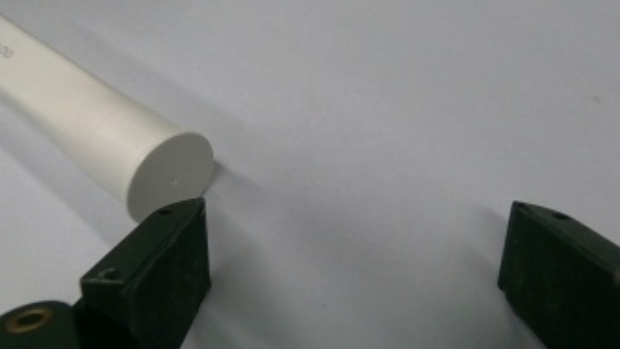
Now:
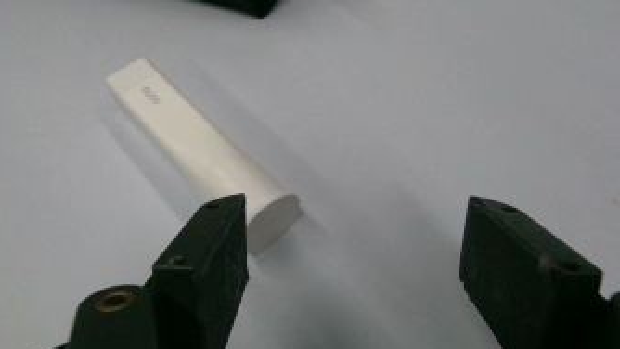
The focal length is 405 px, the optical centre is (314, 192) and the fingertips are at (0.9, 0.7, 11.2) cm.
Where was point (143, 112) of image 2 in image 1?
out of view
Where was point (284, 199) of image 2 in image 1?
[182, 141]
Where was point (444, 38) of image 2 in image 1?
out of view
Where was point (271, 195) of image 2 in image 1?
[162, 136]
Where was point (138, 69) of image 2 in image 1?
out of view
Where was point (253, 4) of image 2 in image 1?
out of view
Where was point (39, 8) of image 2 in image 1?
out of view
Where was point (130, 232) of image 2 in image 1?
out of view
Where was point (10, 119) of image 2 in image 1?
out of view
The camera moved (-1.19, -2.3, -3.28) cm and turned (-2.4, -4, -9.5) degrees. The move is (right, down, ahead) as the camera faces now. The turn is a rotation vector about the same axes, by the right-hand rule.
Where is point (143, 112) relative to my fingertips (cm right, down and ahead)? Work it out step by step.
Match in image 1: out of view, so can't triangulate
Estimated depth: about 14.8 cm
Right of the camera = (x - centre x) * depth / focal length = (143 - 314) * 14.8 / 405 = -6.2 cm
Down from the camera = (y - centre y) * depth / focal length = (112 - 192) * 14.8 / 405 = -2.9 cm
From the fingertips = (right, down, depth) - fingertips = (-6.2, -2.9, 14.8) - (0.9, 0.7, 11.2) = (-7.1, -3.6, 3.6) cm
Between the fingers? no
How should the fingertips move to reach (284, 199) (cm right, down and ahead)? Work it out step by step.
Match in image 1: (182, 141)
Lens distortion: small
Without the rotation = (182, 141) rotated by (2.4, 4, 9.5) degrees = (223, 106)
Parallax in y = 106 - 199 = -93 px
Pixels from centre = 106 - 192 = -86 px
Depth = (focal length * move down - pixels from centre * move ahead) / parallax = (405 * (-2.3) - (-86) * (-3.28)) / (-93) = (-931.5 - 282.08) / (-93) = -1213.58 / (-93) = 13.0 cm
Right of the camera = (x - centre x) * depth / focal length = (284 - 314) * 13.0 / 405 = -1.0 cm
Down from the camera = (y - centre y) * depth / focal length = (199 - 192) * 13.0 / 405 = 0.2 cm
From the fingertips = (right, down, depth) - fingertips = (-1.0, 0.2, 13.0) - (0.9, 0.7, 11.2) = (-1.9, -0.5, 1.8) cm
Between the fingers? no
